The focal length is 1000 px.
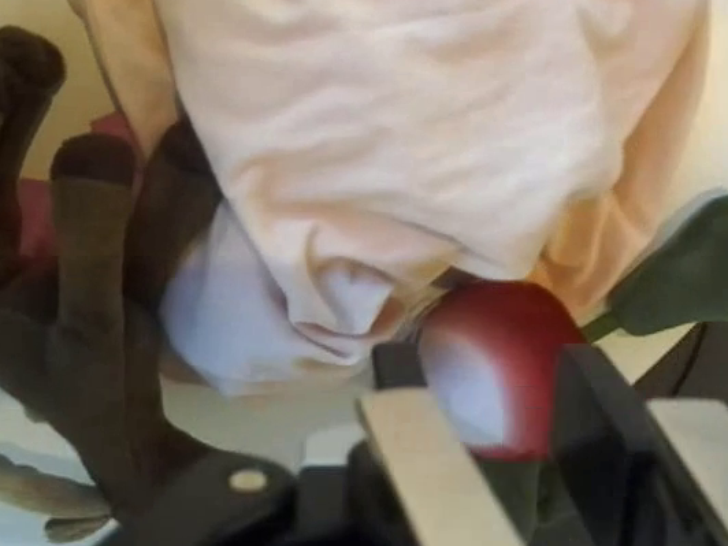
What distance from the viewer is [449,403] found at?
1.503 ft

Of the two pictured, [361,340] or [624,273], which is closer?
[361,340]

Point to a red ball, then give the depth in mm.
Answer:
[505,363], 444 mm

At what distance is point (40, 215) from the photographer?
37.3 cm

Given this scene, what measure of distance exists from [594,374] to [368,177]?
0.193m

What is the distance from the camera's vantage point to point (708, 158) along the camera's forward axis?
464mm

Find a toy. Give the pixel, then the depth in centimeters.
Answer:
(82,282), 32.2 centimeters

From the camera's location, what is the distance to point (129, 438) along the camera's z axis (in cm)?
34.8

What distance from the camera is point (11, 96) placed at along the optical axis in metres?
0.327

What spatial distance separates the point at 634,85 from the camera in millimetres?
370

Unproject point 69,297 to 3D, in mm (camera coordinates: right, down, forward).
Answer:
(-97, 8, 326)

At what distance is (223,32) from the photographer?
331 millimetres

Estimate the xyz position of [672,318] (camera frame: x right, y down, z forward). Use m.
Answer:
(0.146, 0.022, 0.487)

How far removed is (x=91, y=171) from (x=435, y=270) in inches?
5.21

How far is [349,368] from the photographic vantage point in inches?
16.41

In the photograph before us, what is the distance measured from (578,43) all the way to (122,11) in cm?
15.6

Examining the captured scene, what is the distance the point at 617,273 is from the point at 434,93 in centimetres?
17.9

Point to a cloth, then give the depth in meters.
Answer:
[430,34], 0.330 meters

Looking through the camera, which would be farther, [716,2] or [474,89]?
[716,2]
